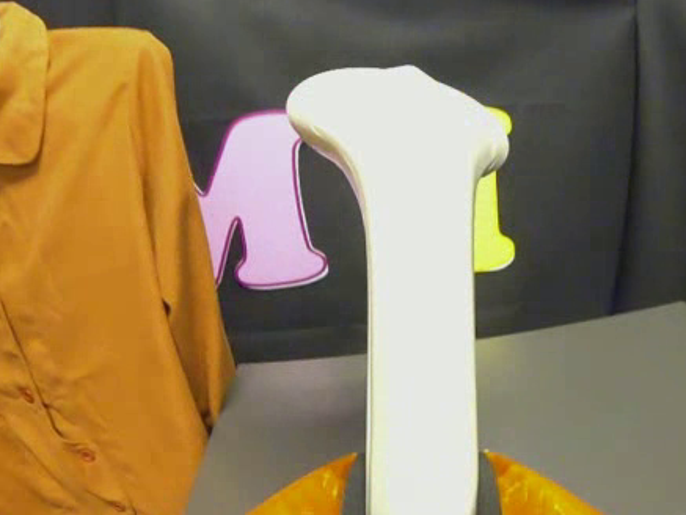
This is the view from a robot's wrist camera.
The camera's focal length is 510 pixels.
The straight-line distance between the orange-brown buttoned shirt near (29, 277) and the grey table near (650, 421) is 52 centimetres.
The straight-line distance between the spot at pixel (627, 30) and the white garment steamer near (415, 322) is 91 centimetres.
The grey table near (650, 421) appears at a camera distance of 33 centimetres.
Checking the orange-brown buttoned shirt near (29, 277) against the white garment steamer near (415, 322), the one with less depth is the white garment steamer.
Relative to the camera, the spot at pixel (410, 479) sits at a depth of 12 centimetres.
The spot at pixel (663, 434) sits 32 centimetres from the camera.
